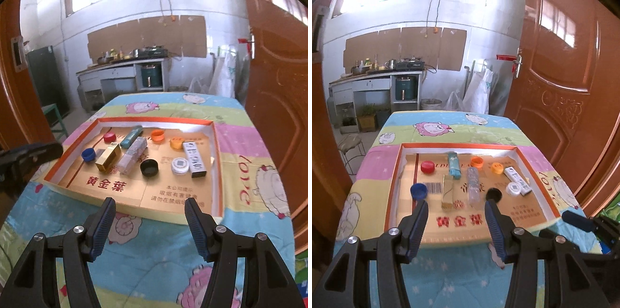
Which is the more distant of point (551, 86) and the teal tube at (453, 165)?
Point (551, 86)
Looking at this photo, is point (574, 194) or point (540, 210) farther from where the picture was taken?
Point (574, 194)
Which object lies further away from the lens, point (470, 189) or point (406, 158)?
Point (406, 158)
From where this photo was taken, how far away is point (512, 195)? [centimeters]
Approx. 27.4 cm
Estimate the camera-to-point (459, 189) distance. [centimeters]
Approx. 26.9 cm
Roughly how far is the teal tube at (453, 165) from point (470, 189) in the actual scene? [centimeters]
Approx. 7.5 cm
